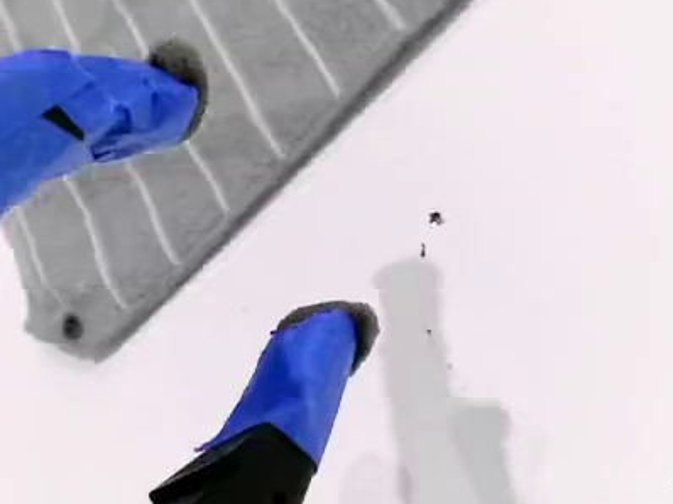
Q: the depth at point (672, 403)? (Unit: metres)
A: 0.151 m
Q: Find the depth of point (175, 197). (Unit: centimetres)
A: 25.6 cm
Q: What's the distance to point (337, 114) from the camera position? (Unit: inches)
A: 8.7 in
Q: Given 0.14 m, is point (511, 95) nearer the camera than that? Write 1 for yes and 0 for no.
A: 0
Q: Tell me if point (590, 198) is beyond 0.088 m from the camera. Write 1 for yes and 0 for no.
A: 1
